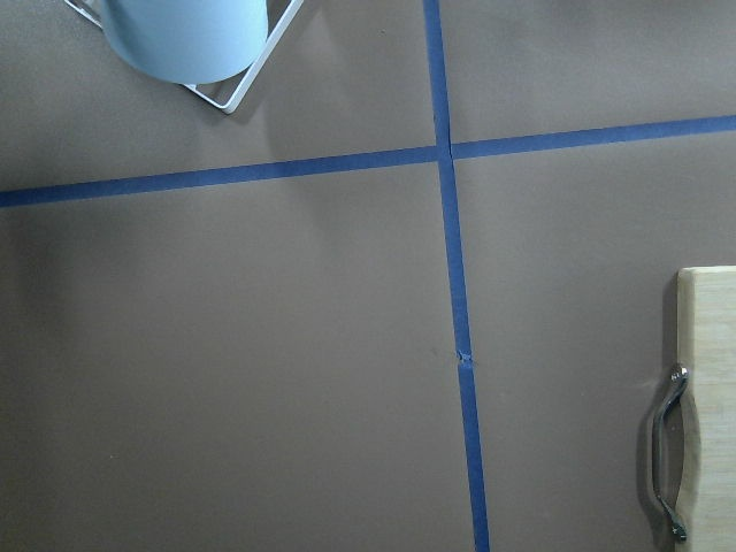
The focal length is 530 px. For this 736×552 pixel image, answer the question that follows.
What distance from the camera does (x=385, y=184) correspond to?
1.125 ft

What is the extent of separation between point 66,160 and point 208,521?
253 mm

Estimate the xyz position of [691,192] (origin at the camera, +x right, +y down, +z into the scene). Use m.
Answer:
(0.209, -0.056, 0.345)

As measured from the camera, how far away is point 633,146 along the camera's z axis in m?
0.343

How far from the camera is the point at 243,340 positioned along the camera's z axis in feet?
1.145

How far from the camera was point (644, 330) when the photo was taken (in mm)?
351

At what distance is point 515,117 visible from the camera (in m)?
0.341

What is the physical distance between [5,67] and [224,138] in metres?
0.145

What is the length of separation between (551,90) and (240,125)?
7.81 inches

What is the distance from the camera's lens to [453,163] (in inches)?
13.48

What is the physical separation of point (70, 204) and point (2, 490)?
19.7 cm

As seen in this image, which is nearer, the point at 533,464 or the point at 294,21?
the point at 294,21

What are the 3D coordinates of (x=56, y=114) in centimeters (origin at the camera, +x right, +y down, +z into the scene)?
(-19.7, -10.4, 33.7)

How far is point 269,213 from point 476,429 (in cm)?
19.6

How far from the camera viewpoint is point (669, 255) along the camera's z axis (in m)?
0.348

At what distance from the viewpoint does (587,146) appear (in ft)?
1.124

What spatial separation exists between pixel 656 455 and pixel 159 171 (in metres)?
0.375

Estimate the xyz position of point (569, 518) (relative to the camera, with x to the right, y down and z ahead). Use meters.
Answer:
(0.136, 0.161, 0.360)

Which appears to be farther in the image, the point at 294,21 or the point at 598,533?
the point at 598,533

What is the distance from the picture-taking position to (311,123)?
34.0cm
